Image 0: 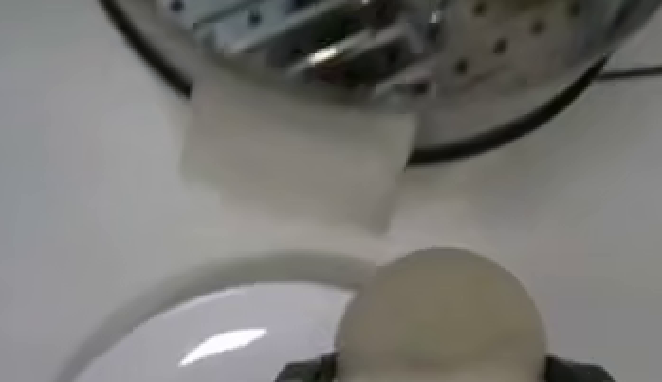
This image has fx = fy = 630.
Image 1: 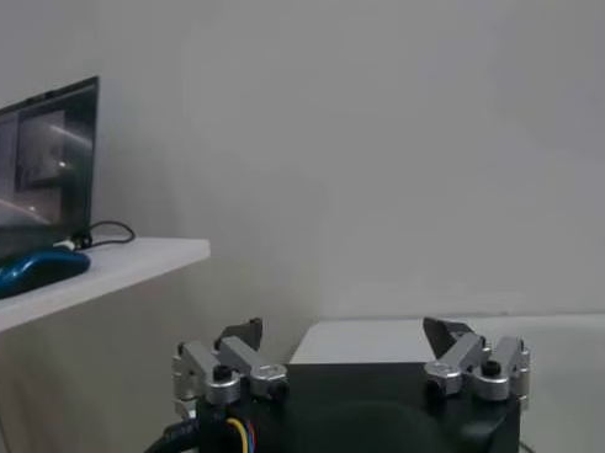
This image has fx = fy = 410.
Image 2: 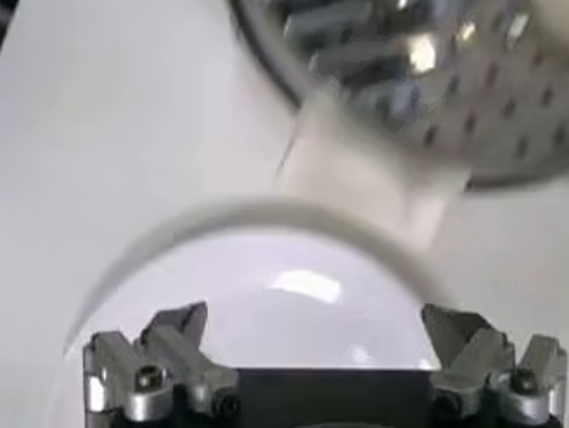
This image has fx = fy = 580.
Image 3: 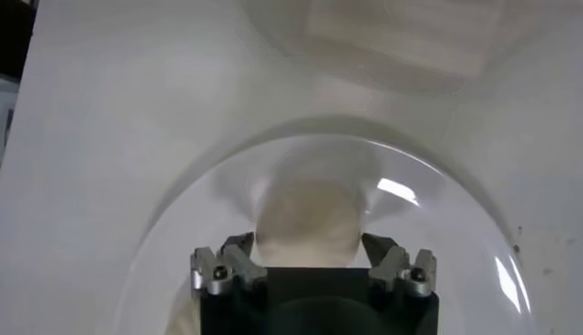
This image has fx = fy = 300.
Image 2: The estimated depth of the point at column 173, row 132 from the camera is 46 cm.
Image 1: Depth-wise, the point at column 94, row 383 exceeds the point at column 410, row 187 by 28 cm.
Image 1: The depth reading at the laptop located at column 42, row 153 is 73 cm.
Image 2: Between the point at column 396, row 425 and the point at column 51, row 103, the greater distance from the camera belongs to the point at column 51, row 103.
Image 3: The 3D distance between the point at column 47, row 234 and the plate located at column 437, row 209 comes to 32 cm.
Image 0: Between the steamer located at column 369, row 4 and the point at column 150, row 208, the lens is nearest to the steamer located at column 369, row 4.
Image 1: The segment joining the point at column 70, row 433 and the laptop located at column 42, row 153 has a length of 69 cm.
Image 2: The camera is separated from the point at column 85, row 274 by 45 cm.
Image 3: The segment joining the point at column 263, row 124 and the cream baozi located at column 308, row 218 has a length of 9 cm.
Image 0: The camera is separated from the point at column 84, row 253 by 43 cm.
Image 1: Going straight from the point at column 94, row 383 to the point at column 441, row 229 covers 83 cm.
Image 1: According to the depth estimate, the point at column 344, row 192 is 69 cm from the camera.
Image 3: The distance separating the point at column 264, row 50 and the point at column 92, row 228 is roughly 21 cm.
